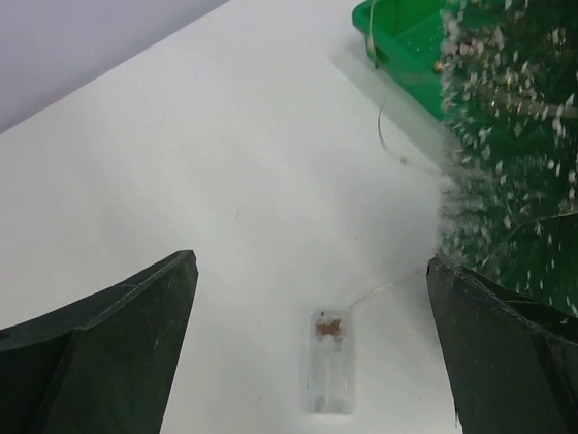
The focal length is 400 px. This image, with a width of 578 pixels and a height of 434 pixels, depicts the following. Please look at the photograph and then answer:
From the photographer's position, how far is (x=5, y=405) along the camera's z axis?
0.062m

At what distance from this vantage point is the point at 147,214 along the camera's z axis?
44.2 cm

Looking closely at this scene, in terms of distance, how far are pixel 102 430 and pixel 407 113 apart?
418 mm

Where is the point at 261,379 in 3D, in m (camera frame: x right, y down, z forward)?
(-0.023, 0.136, 0.340)

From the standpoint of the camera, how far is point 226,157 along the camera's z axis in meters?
0.456

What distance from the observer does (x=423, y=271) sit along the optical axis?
13.92 inches

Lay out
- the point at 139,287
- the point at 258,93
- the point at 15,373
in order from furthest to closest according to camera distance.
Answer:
the point at 258,93
the point at 139,287
the point at 15,373

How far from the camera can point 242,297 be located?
0.377 metres

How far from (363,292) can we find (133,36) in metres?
0.475

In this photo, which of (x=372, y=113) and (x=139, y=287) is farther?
(x=372, y=113)

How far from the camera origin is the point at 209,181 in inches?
17.55

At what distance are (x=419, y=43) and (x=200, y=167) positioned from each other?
29.8cm

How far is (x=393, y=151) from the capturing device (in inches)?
16.39

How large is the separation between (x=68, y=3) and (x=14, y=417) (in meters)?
0.568

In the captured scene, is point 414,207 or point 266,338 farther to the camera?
point 414,207

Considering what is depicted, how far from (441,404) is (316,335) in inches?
4.33

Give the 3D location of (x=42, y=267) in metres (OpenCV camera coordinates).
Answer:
(-0.262, 0.053, 0.438)

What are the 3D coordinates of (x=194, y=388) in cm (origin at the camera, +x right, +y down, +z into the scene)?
(-8.1, 14.6, 34.8)

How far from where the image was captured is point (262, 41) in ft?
1.752

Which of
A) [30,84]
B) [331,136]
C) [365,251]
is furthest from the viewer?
[30,84]

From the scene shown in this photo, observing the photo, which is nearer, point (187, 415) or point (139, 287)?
point (139, 287)

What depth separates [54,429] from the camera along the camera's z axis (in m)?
0.073

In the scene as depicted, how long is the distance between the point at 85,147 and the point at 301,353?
37.2 cm
